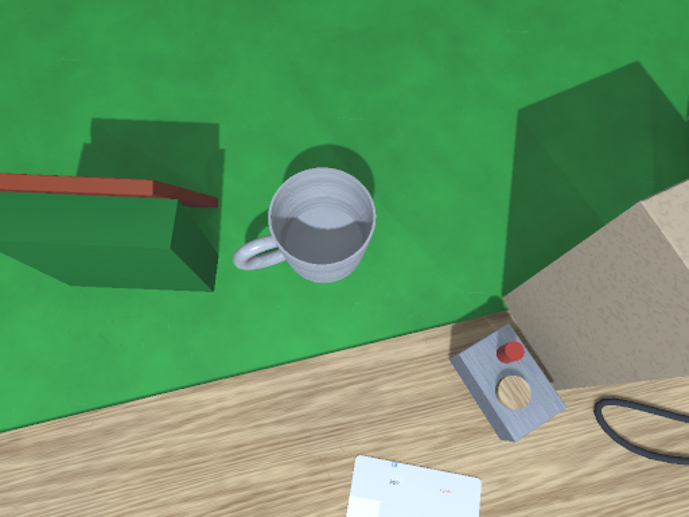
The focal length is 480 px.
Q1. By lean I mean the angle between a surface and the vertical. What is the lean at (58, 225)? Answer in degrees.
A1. 90°.

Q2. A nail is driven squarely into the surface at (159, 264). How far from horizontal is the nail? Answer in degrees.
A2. 0°.

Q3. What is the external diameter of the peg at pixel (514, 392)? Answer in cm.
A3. 2.1cm.

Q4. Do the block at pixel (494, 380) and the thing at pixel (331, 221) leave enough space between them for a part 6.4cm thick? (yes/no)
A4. Yes.

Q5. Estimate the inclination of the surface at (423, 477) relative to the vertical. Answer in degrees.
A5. 90°.

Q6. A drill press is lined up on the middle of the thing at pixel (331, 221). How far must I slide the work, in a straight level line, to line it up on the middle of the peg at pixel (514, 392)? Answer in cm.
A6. 16.8cm.

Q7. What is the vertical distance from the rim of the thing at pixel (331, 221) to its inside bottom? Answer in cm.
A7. 5.3cm.

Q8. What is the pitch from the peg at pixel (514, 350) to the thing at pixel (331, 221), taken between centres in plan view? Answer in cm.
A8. 15.1cm.

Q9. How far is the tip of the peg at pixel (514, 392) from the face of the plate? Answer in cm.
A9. 0.7cm.

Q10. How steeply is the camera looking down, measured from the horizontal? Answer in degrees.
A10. 72°.

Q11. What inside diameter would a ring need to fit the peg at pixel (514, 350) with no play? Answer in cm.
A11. 1.2cm.

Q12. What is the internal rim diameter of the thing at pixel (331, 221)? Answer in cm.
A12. 6.9cm.

